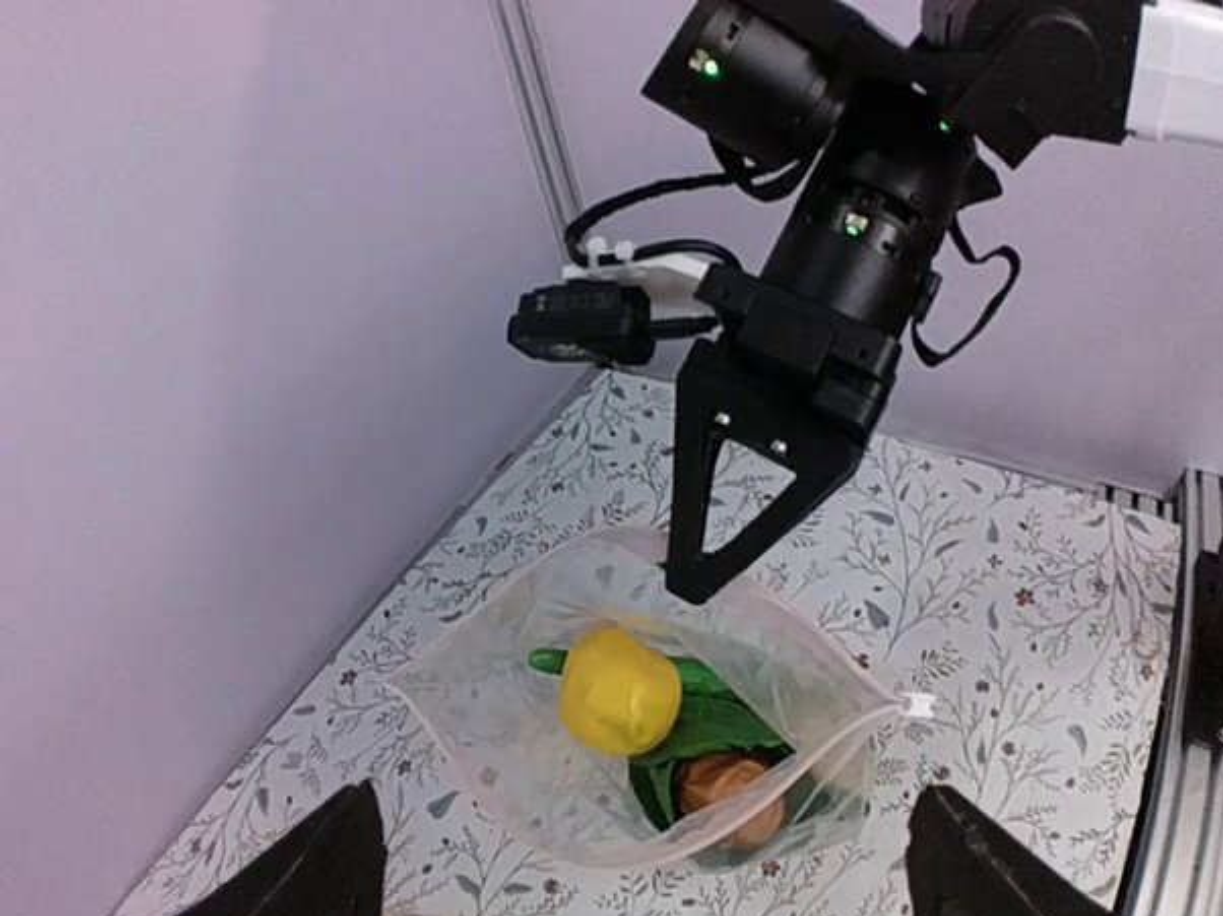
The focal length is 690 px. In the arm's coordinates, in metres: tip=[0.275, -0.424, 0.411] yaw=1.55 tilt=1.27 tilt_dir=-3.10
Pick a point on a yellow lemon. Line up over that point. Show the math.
Yellow lemon: at (620, 689)
Where the gripper would land: below the image
Gap right in the image ≈ -0.050 m
Gap up in the image ≈ 0.145 m
Image right, in the arm's axes = (cos(yaw), sin(yaw)) = (cos(1.55), sin(1.55)) = (0.021, 1.000)
Image up, in the arm's axes = (-sin(yaw), cos(yaw)) = (-1.000, 0.021)
Move = gap right × image right + gap up × image up = -0.050 × (0.021, 1.000) + 0.145 × (-1.000, 0.021) = (-0.146, -0.047) m
Target = tip + move = (0.275, -0.424) + (-0.146, -0.047) = (0.129, -0.471) m
Length of the move = √((-0.146)² + (-0.047)²) = 0.153 m
Lined up before moving (within 0.02 m)? 0.153 ≥ 0.02, so no
